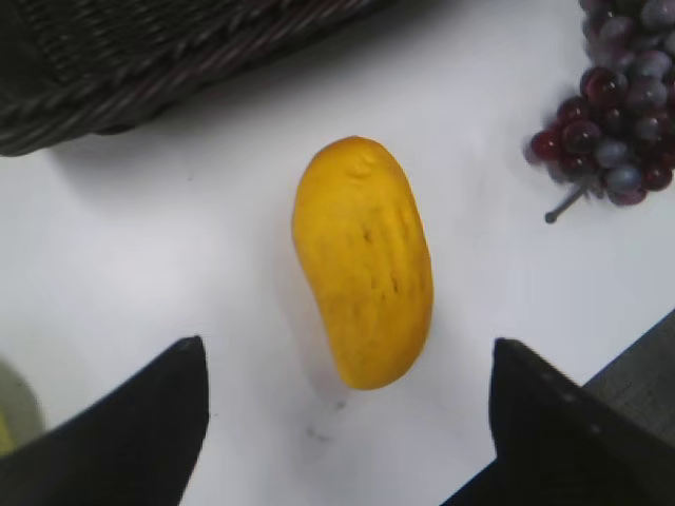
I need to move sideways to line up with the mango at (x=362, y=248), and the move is 0.7 centimeters to the right.
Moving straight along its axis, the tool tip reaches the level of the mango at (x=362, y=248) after 11.2 centimeters.
